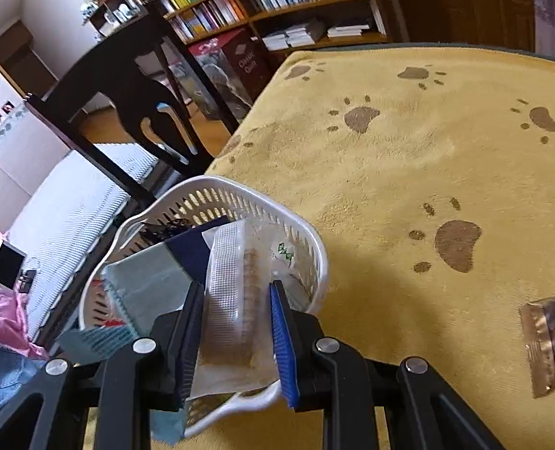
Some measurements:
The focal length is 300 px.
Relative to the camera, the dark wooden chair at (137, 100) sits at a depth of 0.61 m.
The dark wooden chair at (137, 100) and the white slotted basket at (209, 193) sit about 0.54 m from each other.
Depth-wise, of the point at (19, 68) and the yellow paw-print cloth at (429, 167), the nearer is the yellow paw-print cloth at (429, 167).
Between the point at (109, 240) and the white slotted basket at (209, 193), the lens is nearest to the white slotted basket at (209, 193).
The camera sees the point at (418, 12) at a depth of 1.17 m.
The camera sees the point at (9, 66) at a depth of 2.90 m.
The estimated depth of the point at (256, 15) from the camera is 1.47 m.
